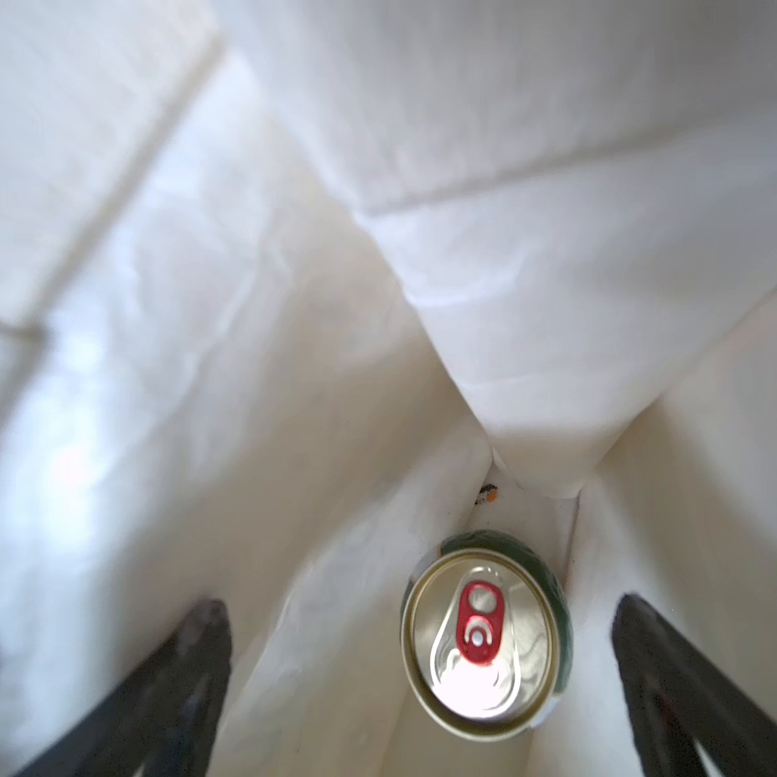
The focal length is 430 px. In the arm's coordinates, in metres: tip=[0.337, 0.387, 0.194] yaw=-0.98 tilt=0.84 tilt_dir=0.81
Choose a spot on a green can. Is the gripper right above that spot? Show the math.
Green can: pixel (489, 663)
Spot straight below the gripper: (465, 593)
Error right in the image ≈ 0.008 m
Error up in the image ≈ -0.021 m
Image right, in the arm's axes = (cos(yaw), sin(yaw)) = (cos(-0.98), sin(-0.98)) = (0.557, -0.830)
Image up, in the arm's axes = (-sin(yaw), cos(yaw)) = (0.830, 0.557)
Move = error right × image right + error up × image up = 0.008 × (0.557, -0.830) + (-0.021) × (0.830, 0.557) = (-0.013, -0.018) m
Target = tip + move = (0.337, 0.387) + (-0.013, -0.018) = (0.324, 0.369) m
Distance to move = √((-0.013)² + (-0.018)²) = 0.022 m
Lined up (within 0.02 m)? 0.022 ≥ 0.02, so no
